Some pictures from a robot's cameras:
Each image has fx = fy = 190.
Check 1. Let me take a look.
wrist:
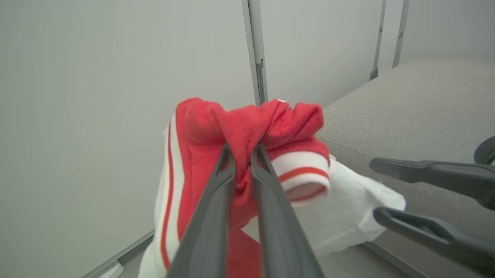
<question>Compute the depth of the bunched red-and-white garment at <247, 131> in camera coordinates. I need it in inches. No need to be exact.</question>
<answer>About 4 inches.</answer>
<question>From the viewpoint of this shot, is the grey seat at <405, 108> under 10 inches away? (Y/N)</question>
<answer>N.</answer>
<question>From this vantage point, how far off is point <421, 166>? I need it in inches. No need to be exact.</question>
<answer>About 5 inches.</answer>
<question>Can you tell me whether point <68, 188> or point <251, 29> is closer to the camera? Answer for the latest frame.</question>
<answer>Point <68, 188>.</answer>
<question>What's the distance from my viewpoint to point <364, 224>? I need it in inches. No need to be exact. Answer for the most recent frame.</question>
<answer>About 5 inches.</answer>
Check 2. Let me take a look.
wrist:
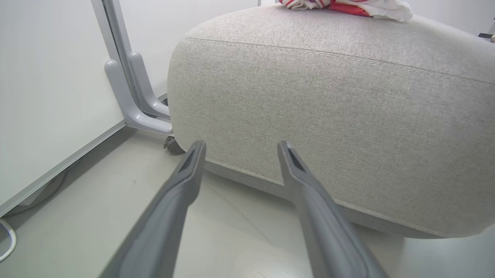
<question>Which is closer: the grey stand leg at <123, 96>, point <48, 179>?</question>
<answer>Point <48, 179>.</answer>
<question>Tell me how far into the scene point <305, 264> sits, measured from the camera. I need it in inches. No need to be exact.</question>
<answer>About 13 inches.</answer>
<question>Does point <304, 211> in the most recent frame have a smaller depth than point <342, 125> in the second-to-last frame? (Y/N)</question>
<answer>Y.</answer>
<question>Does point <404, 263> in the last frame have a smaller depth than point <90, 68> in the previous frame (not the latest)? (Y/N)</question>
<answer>Y.</answer>
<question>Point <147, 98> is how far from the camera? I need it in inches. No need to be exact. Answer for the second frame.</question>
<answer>About 23 inches.</answer>
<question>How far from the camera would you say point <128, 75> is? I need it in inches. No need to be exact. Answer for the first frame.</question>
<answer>About 18 inches.</answer>
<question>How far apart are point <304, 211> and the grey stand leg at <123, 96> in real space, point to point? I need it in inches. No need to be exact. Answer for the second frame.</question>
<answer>About 23 inches.</answer>
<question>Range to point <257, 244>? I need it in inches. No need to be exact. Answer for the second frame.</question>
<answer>About 14 inches.</answer>
